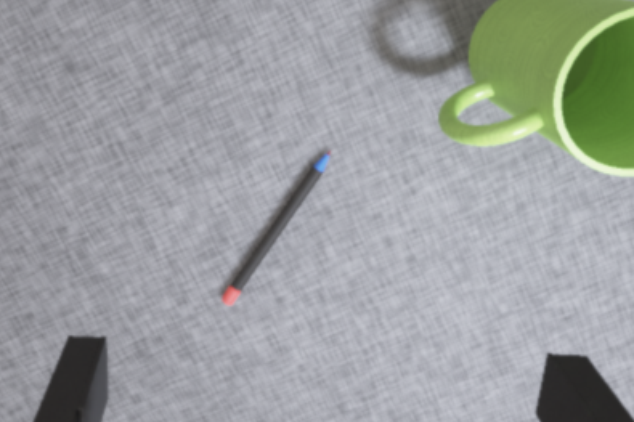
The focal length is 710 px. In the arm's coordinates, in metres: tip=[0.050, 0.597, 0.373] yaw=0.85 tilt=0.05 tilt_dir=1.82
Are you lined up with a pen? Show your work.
Pen: pixel (275, 230)
Where the gripper would land: (260, 83)
Gap right in the picture ≈ 0.012 m
Gap up in the picture ≈ -0.089 m
Picture right, in the arm's axes = (cos(yaw), sin(yaw)) = (cos(0.85), sin(0.85)) = (0.660, 0.751)
Picture up, in the arm's axes = (-sin(yaw), cos(yaw)) = (-0.751, 0.660)
Move = gap right * picture right + gap up * picture up = 0.012 * (0.660, 0.751) + (-0.089) * (-0.751, 0.660) = (0.075, -0.050) m
Target = tip + move = (0.050, 0.597) + (0.075, -0.050) = (0.125, 0.547) m
Distance to move = sqrt(0.075^2 + (-0.050)^2) = 0.090 m
Lined up (within 0.02 m)? 0.090 >= 0.02, so no
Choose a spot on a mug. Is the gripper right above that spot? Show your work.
Mug: pixel (610, 87)
Where the gripper would land: (260, 83)
Gap right in the picture ≈ 0.187 m
Gap up in the picture ≈ 0.010 m
Picture right, in the arm's axes = (cos(yaw), sin(yaw)) = (cos(0.85), sin(0.85)) = (0.660, 0.751)
Picture up, in the arm's axes = (-sin(yaw), cos(yaw)) = (-0.751, 0.660)
Move = gap right * picture right + gap up * picture up = 0.187 * (0.660, 0.751) + 0.010 * (-0.751, 0.660) = (0.116, 0.147) m
Target = tip + move = (0.050, 0.597) + (0.116, 0.147) = (0.166, 0.744) m
Distance to move = sqrt(0.116^2 + 0.147^2) = 0.187 m
Lined up (within 0.02 m)? 0.187 >= 0.02, so no
